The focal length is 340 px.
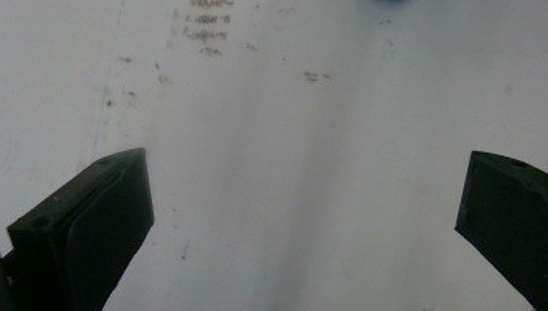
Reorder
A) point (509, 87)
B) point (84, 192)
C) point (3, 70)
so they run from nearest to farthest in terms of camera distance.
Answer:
1. point (84, 192)
2. point (509, 87)
3. point (3, 70)

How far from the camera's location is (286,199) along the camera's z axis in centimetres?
22.0

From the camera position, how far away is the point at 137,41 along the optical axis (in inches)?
8.94

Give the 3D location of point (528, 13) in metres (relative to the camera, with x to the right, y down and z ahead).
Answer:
(0.160, -0.089, 0.211)

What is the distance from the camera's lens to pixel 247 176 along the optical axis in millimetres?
221

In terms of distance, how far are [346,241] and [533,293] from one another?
0.15 metres

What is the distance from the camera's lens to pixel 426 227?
0.21 metres

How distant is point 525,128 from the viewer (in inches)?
8.28

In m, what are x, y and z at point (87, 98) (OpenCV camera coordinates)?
(-0.128, -0.039, 0.229)

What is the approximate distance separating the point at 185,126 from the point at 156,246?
8.2cm

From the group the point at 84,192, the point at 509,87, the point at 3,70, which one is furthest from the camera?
the point at 3,70

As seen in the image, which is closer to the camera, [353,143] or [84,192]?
[84,192]

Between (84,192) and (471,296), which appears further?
(471,296)

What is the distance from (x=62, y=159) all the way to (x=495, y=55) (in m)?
0.29

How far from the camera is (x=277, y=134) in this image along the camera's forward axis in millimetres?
220

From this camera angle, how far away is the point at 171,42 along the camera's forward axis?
225 millimetres

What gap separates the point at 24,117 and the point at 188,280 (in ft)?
0.53

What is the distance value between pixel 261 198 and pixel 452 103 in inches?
5.35

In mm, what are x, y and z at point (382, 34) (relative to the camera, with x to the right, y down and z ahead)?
(70, -78, 216)

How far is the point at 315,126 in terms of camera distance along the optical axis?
21.9 cm

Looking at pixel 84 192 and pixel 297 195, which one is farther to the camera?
pixel 297 195

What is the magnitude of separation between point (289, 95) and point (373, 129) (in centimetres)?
5.8

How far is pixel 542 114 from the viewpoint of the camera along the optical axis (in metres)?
0.21
